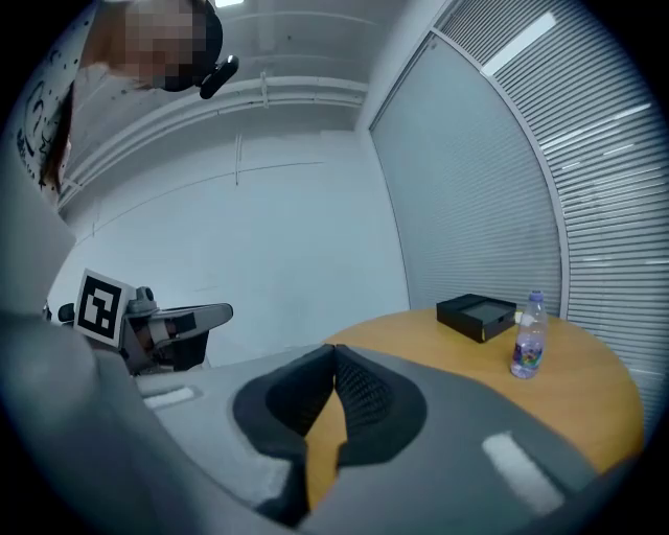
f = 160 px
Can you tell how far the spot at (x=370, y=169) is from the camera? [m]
It's 1.480 m away.
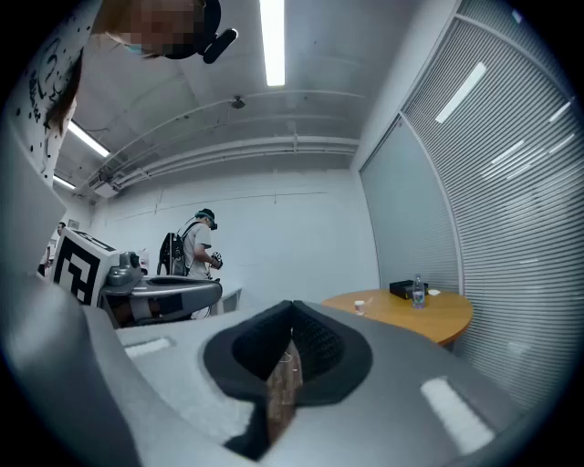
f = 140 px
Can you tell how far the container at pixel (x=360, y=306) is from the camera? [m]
It's 0.674 m away.
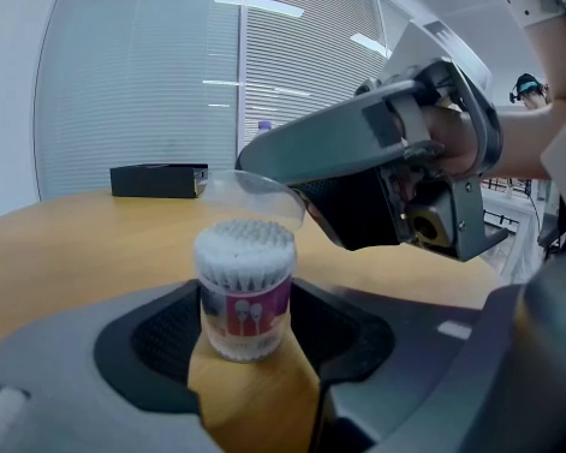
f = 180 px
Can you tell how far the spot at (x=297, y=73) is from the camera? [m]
It's 0.776 m away.
